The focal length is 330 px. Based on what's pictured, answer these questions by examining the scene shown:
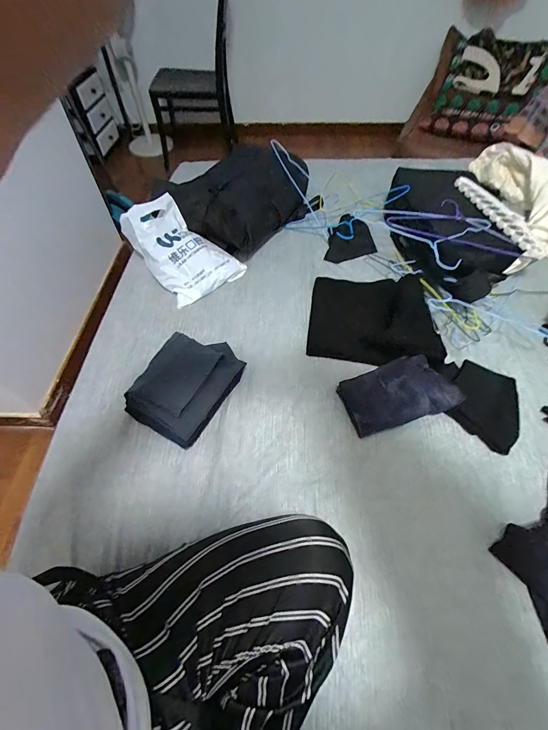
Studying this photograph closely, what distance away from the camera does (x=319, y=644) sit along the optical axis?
15.84 inches

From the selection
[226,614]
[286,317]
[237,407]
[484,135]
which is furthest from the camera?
[484,135]

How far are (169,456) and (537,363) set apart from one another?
85.0 cm

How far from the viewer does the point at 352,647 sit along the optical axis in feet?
1.639

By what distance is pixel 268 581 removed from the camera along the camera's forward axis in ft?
1.359

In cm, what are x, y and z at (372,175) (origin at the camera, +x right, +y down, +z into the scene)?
(37.0, -71.1, 124.8)

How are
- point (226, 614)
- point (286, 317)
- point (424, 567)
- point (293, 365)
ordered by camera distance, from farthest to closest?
point (286, 317) > point (293, 365) > point (424, 567) > point (226, 614)

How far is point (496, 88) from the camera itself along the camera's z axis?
6.276ft

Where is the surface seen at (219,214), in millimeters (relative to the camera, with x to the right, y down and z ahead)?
(-166, -464, 1022)

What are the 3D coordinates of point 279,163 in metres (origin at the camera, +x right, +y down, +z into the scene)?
(0.018, -0.630, 1.040)

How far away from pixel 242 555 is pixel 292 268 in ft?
2.537

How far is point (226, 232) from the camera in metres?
1.044

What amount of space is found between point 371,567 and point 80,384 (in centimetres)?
71.6

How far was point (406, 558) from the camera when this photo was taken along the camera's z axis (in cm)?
57.0

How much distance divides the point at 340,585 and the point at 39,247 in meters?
1.317

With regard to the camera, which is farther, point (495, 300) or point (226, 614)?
point (495, 300)

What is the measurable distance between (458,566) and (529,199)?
119.8 centimetres

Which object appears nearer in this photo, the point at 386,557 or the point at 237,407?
the point at 386,557

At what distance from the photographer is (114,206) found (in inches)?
71.12

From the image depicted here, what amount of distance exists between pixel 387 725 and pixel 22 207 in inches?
55.72

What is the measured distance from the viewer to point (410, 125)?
2.076 meters

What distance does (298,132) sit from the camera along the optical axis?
214.3cm
